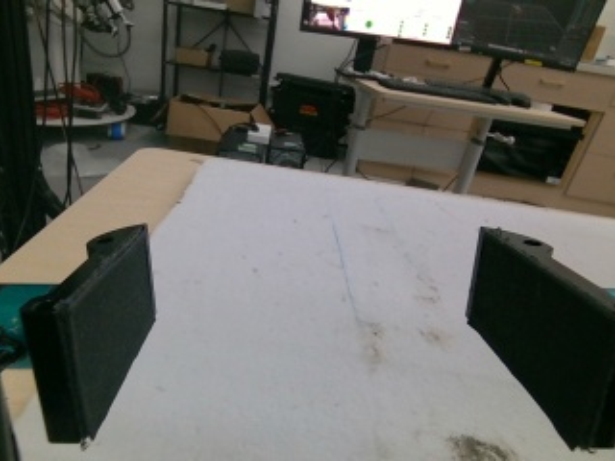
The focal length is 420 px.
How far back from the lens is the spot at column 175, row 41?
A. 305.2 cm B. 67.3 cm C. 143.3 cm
A. 305.2 cm

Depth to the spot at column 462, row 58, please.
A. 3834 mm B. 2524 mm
B. 2524 mm

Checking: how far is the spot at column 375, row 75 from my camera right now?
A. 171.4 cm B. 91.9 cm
A. 171.4 cm

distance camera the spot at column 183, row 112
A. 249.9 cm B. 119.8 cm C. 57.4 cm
A. 249.9 cm

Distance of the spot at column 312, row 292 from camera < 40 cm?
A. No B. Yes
B. Yes

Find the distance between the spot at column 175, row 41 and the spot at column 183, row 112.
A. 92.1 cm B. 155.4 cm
A. 92.1 cm

